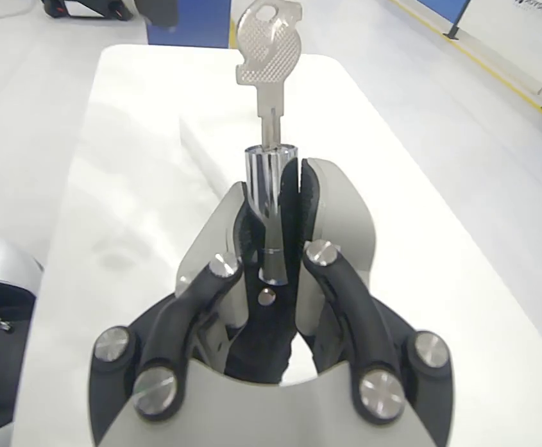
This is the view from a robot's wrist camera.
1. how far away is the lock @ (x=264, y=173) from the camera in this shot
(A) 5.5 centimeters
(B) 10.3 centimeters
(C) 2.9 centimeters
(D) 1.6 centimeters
B
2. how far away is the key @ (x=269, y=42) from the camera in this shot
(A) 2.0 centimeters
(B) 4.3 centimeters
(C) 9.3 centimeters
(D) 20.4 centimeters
C
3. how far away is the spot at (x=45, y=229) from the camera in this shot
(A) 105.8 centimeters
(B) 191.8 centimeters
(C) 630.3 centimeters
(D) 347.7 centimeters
A
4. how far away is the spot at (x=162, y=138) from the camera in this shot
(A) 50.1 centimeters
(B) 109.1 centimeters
A
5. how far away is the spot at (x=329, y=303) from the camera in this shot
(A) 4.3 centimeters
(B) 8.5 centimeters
B
